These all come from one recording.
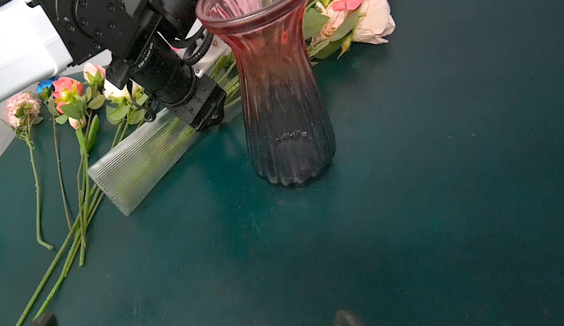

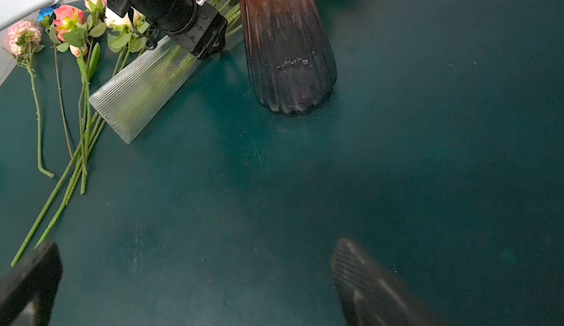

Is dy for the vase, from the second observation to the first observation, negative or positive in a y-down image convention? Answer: positive
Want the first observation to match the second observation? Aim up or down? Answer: down
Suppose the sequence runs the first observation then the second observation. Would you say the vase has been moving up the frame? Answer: yes
